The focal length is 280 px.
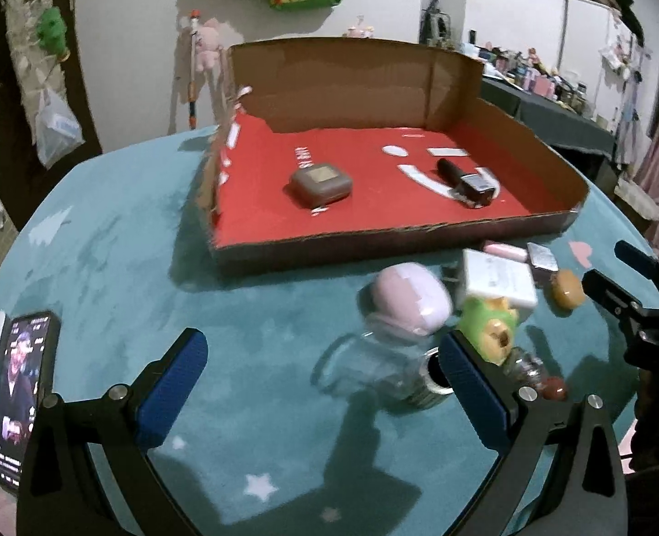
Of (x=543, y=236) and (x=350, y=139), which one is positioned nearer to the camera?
(x=543, y=236)

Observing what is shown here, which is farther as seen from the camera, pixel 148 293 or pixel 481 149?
pixel 481 149

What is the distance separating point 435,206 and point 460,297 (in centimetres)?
11.3

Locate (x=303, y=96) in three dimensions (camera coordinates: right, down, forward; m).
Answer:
(-0.033, -0.229, 0.330)

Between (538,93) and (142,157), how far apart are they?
6.522 feet

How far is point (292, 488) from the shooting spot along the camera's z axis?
107mm

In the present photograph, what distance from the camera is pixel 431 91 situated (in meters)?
0.345

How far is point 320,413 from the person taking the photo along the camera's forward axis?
13.6 cm

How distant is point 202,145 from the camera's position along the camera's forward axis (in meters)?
0.349

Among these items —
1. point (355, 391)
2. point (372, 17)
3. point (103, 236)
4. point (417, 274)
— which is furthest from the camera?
point (372, 17)

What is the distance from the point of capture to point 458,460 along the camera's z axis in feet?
0.376

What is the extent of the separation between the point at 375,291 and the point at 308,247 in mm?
49

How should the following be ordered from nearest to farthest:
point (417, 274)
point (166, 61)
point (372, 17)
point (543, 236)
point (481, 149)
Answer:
point (417, 274) → point (543, 236) → point (481, 149) → point (166, 61) → point (372, 17)

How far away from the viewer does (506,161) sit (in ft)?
1.007

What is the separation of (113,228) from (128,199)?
53mm

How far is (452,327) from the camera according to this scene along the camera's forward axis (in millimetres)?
173

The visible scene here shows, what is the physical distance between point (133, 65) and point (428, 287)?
5.013ft

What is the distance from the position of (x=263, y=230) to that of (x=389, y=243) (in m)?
0.095

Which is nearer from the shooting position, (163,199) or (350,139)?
(163,199)

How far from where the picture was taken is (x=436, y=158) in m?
0.336

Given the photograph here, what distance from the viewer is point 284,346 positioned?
16.2 cm

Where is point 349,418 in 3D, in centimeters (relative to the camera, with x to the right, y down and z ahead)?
(1.1, 7.9, 13.4)

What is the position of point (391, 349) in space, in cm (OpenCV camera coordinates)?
(3.7, 4.9, 16.2)
